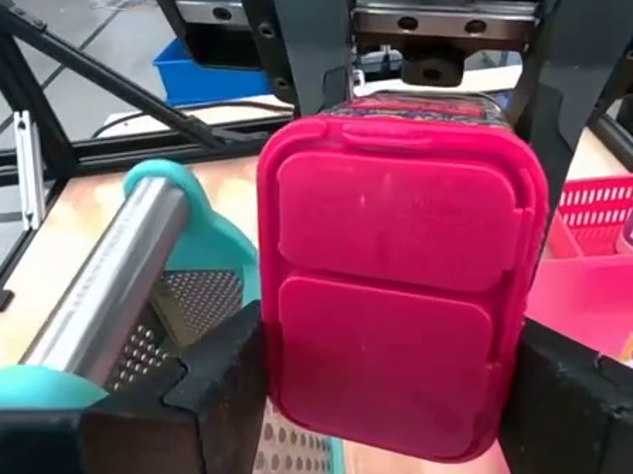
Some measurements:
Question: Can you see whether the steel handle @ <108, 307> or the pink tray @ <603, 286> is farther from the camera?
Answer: The pink tray.

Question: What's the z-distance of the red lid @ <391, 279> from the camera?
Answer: Around 7.8 cm.

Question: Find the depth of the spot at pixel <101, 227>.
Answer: Around 56.9 cm.

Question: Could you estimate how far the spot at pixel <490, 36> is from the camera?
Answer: Around 13.5 cm.

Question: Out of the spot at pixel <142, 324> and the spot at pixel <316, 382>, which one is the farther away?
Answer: The spot at pixel <142, 324>.

